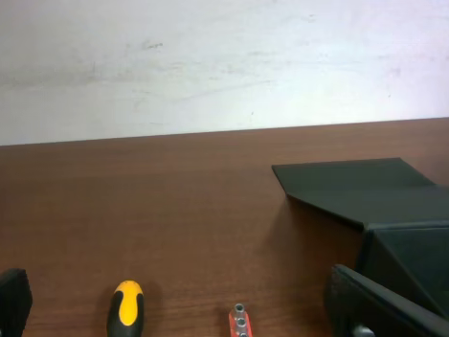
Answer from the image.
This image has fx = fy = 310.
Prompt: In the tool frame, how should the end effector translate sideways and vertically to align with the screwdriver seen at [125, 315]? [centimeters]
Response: left 4.1 cm, down 13.6 cm

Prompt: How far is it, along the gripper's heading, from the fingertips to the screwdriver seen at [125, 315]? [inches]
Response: about 3.9 in

